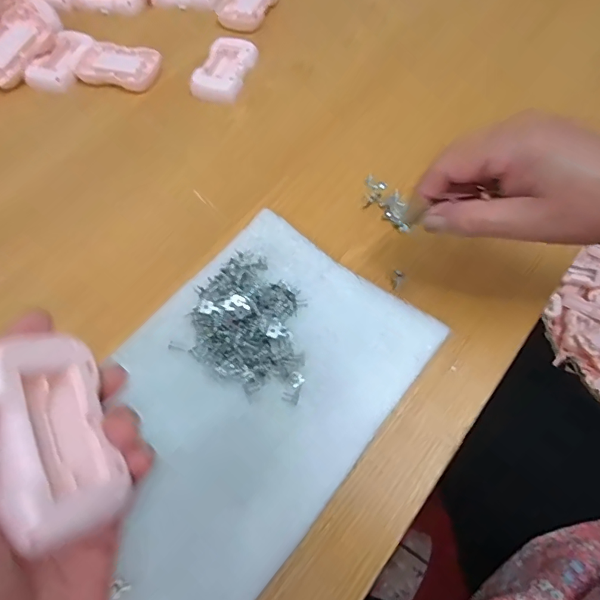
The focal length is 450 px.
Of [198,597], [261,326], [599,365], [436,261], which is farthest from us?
[599,365]

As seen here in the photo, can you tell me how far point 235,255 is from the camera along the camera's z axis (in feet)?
1.216

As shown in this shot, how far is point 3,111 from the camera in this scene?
19.55 inches

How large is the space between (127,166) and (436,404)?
367 millimetres

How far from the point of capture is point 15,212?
0.429 m

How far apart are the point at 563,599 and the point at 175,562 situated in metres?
0.255

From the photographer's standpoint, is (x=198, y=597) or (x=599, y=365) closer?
(x=198, y=597)

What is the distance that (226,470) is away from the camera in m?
0.306

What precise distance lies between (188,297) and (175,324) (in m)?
0.024

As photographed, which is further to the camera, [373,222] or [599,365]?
[599,365]

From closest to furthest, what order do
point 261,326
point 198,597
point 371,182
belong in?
point 198,597 < point 261,326 < point 371,182

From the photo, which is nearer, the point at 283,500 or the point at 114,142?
the point at 283,500

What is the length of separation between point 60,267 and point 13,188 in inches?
4.87

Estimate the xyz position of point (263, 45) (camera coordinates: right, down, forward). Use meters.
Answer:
(-0.041, -0.292, 0.514)

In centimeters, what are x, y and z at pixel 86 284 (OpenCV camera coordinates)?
(-17.8, -1.3, 37.5)

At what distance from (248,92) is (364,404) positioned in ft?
1.184

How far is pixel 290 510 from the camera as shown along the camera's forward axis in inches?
11.68

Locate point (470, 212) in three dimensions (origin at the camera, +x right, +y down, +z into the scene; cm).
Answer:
(10.5, -5.3, 27.5)

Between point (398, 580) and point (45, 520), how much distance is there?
945 mm

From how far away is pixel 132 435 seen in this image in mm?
215

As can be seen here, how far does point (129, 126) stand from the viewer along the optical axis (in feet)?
1.546

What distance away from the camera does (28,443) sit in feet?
0.580

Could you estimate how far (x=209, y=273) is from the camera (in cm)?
36.5
